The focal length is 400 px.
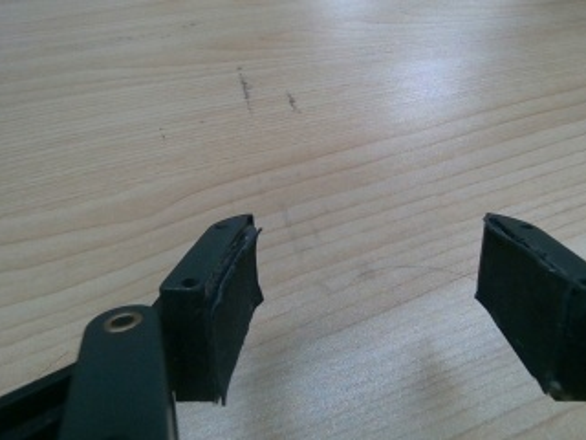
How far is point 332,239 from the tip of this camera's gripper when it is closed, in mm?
39

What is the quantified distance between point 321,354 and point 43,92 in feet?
0.66

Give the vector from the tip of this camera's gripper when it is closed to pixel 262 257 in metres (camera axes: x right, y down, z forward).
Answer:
(-0.031, 0.006, 0.036)

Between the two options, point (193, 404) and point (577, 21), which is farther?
point (577, 21)

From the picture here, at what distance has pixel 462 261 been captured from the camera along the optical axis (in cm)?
14.0

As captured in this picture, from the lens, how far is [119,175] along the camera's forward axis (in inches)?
7.04

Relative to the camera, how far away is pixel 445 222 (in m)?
0.15

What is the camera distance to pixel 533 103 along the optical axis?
190 mm

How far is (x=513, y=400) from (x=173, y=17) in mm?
273

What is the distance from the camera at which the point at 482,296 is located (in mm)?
97

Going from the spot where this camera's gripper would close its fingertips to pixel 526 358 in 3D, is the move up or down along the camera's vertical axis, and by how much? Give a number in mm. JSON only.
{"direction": "down", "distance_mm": 21}

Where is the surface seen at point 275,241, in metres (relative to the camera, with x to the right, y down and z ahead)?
(-0.006, 0.008, 0.152)

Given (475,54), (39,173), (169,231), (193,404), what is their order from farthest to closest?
(475,54) → (39,173) → (169,231) → (193,404)

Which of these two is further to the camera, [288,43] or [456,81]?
[288,43]

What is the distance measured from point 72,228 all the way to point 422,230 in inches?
5.38

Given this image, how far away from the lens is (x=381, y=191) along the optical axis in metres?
0.16

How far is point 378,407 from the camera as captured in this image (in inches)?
4.49

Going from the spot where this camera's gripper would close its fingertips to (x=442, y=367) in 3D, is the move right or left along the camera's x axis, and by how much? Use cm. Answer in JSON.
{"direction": "right", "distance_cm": 2.7}

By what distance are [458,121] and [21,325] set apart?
194mm

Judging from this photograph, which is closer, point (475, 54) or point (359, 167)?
point (359, 167)

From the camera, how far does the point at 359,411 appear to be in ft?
0.38

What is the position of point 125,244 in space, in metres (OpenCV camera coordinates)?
(-0.063, 0.009, 0.157)

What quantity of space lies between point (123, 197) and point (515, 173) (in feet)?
0.55

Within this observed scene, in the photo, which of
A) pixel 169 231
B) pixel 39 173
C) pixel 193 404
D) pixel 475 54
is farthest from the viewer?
pixel 475 54

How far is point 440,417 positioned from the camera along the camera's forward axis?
11.1 cm

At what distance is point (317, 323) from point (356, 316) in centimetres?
1.3

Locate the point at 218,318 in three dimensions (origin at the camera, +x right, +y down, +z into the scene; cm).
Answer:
(-1.3, 1.8, 7.4)
